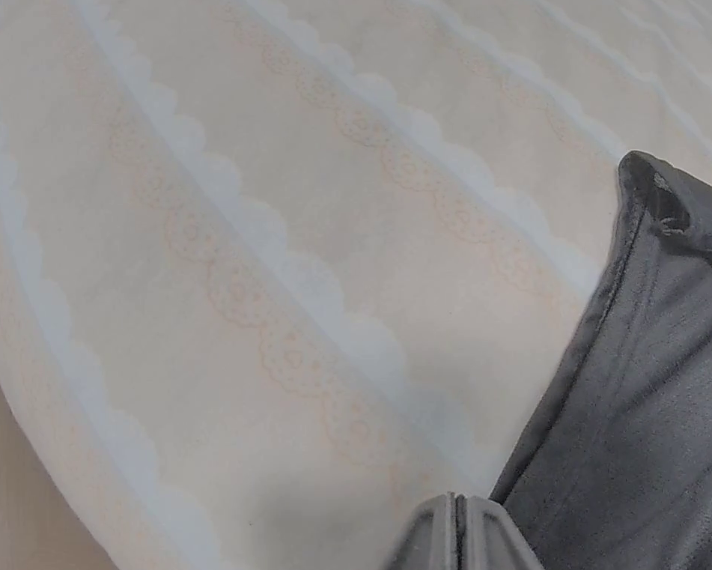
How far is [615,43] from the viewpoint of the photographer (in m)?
0.195

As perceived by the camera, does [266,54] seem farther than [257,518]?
Yes

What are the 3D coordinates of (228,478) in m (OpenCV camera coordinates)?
(-0.039, 0.055, 0.108)

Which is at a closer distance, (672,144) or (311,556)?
(311,556)

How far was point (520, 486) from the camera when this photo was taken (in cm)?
10.0

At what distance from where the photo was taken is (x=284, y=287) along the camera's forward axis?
13.0 cm

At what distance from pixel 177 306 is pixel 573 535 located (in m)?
0.145

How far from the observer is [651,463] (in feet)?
0.319

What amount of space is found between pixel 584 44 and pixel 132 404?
11.32 inches

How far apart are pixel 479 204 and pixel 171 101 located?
0.142 meters

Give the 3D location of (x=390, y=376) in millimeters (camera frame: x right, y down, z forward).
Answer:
(10, 28, 118)

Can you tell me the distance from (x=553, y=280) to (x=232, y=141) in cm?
13.6

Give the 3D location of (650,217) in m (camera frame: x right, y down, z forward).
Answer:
(0.122, -0.031, 0.134)

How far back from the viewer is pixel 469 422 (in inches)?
4.41

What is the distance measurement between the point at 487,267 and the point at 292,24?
0.163 metres

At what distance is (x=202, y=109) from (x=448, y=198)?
11.2 centimetres

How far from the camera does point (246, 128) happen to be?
0.157 m

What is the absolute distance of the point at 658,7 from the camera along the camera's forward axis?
228 mm

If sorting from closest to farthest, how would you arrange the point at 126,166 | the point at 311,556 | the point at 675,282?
the point at 311,556
the point at 675,282
the point at 126,166

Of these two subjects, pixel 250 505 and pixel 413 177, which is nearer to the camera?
pixel 250 505

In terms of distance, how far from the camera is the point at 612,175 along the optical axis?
0.493ft

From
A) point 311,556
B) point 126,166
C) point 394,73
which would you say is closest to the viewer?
point 311,556

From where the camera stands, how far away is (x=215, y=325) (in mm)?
125
